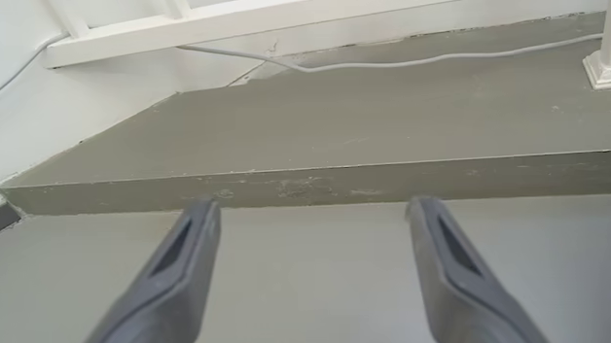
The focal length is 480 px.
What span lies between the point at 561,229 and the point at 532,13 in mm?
423

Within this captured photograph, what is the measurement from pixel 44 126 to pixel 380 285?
25.72 inches

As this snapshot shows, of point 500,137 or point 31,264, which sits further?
point 31,264

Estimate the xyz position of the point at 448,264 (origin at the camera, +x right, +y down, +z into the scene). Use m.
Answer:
(0.026, 0.017, 0.085)

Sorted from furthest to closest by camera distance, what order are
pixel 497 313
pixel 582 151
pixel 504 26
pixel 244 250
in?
pixel 504 26, pixel 244 250, pixel 582 151, pixel 497 313

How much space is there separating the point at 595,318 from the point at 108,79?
82.1cm

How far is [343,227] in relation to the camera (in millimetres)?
658

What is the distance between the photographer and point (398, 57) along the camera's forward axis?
820mm

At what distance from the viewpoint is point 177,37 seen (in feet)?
2.33

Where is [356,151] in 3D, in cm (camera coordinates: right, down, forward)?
(7.2, -2.8, 66.0)

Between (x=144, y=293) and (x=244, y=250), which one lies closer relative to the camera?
(x=144, y=293)

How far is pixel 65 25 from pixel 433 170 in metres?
0.61

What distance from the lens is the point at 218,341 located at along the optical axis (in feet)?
1.90

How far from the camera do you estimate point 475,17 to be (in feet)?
2.73

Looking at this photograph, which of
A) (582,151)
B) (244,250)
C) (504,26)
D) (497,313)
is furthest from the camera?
(504,26)

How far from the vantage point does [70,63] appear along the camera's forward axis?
0.78 meters

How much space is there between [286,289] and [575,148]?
0.39m

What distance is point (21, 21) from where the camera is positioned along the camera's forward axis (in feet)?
2.42

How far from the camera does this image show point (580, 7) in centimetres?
77.8

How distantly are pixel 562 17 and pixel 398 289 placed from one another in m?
0.55

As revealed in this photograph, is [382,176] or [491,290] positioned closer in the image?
[491,290]

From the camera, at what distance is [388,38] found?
0.90 metres

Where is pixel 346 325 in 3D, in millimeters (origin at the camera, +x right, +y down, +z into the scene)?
(48, 179, 548)
